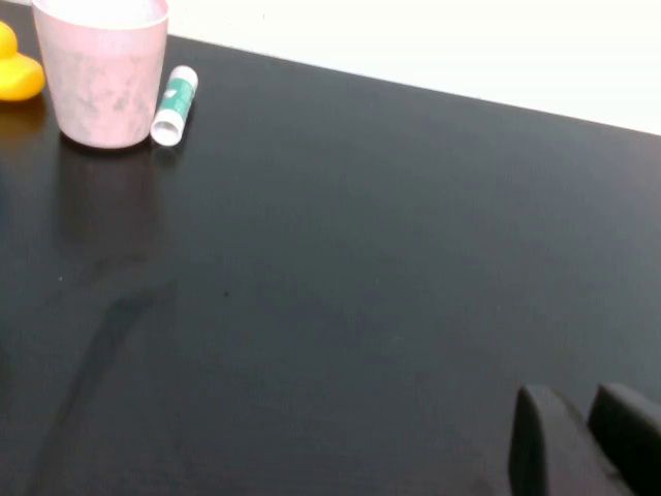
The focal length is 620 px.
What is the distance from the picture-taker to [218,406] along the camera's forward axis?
10.78 inches

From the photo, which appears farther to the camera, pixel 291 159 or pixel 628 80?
pixel 628 80

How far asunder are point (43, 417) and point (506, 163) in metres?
0.403

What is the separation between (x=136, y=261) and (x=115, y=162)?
10.2 centimetres

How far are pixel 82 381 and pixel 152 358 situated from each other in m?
0.031

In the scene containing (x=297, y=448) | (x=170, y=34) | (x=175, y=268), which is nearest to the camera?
(x=297, y=448)

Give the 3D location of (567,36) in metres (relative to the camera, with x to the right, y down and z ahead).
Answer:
(0.233, -0.209, 0.599)

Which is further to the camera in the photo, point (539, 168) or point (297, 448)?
point (539, 168)

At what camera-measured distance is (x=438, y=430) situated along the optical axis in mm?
290

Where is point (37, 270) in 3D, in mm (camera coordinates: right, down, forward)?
(-143, 7, 316)

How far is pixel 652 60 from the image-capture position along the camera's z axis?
0.611 metres

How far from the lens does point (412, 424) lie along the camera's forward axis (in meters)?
0.290

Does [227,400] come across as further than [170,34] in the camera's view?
No

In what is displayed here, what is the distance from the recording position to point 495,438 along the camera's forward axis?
29.3 cm

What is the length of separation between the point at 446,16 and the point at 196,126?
0.279 m

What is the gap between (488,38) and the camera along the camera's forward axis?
604 millimetres

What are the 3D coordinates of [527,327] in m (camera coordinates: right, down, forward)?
(0.118, 0.041, 0.360)

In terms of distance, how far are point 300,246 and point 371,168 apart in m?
0.121

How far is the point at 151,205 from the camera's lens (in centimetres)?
37.5

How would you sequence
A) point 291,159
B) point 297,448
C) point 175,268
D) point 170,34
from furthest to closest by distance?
point 170,34 > point 291,159 > point 175,268 > point 297,448

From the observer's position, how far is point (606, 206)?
0.496 m

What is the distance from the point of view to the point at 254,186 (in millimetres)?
413

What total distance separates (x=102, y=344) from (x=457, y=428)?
0.168 metres
